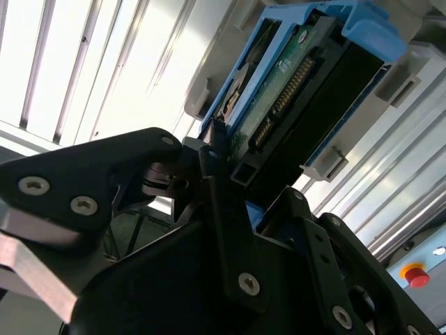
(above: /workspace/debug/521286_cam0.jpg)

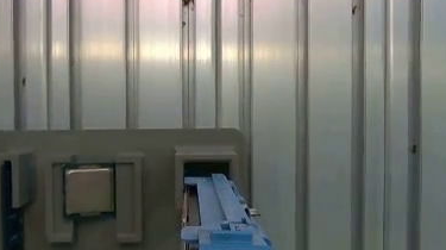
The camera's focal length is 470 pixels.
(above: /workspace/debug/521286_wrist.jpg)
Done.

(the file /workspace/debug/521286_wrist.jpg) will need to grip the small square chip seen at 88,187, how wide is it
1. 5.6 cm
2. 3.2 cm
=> 2. 3.2 cm
